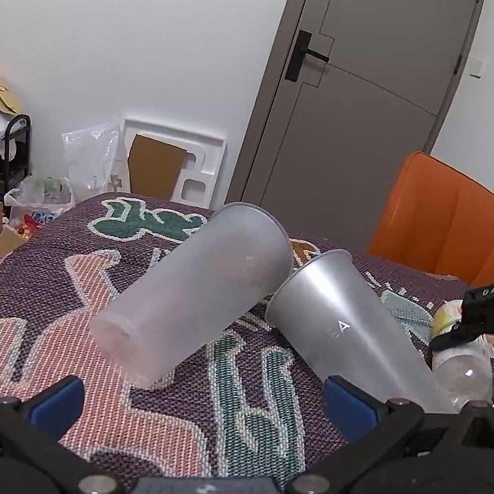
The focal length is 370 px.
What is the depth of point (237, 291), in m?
0.25
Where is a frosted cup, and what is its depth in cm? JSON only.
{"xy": [194, 293], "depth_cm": 23.5}
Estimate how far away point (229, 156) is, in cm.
150.4
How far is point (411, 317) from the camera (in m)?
0.36
